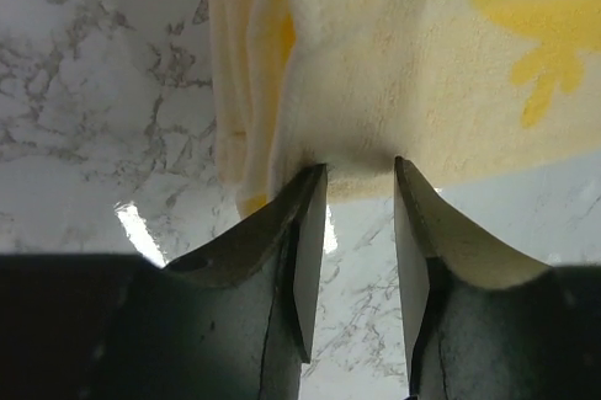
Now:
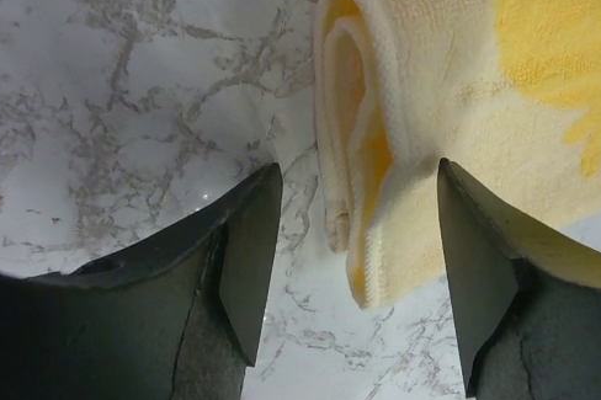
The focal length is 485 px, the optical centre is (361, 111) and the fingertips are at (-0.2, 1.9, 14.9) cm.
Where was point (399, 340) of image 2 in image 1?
[343, 308]
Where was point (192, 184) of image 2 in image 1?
[92, 71]
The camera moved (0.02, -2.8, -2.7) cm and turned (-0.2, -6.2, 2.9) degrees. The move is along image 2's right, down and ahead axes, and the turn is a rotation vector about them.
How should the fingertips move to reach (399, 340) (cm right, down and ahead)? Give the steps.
Same point in image 1: (343, 308)
Lens distortion: small
Without the rotation = (343, 308) rotated by (0.2, 6.2, -2.9) degrees = (405, 306)
Parallax in y = 306 - 340 = -34 px
Pixels from centre = 306 - 111 = 195 px
Depth = (focal length * move down - pixels from centre * move ahead) / parallax = (485 * (-2.8) - 195 * (-2.7)) / (-34) = (-1358 - (-526.5)) / (-34) = -831.5 / (-34) = 24.5 cm
Right of the camera = (x - centre x) * depth / focal length = (399 - 361) * 24.5 / 485 = 1.9 cm
Down from the camera = (y - centre y) * depth / focal length = (340 - 111) * 24.5 / 485 = 11.6 cm
From the fingertips = (right, down, depth) - fingertips = (1.9, 11.6, 24.5) - (-0.2, 1.9, 14.9) = (2.1, 9.7, 9.6) cm
Is that point where the fingertips would close? no
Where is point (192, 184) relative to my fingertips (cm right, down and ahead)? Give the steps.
Same point in image 1: (92, 71)
Lens distortion: small
Without the rotation = (92, 71) rotated by (0.2, 6.2, -2.9) degrees = (155, 83)
Parallax in y = 83 - 184 = -101 px
Pixels from centre = 83 - 111 = -28 px
Depth = (focal length * move down - pixels from centre * move ahead) / parallax = (485 * (-2.8) - (-28) * (-2.7)) / (-101) = (-1358 - 75.6) / (-101) = -1433.6 / (-101) = 14.2 cm
Right of the camera = (x - centre x) * depth / focal length = (192 - 361) * 14.2 / 485 = -4.9 cm
Down from the camera = (y - centre y) * depth / focal length = (184 - 111) * 14.2 / 485 = 2.1 cm
From the fingertips = (right, down, depth) - fingertips = (-4.9, 2.1, 14.2) - (-0.2, 1.9, 14.9) = (-4.7, 0.2, -0.7) cm
Is that point where the fingertips would close? maybe
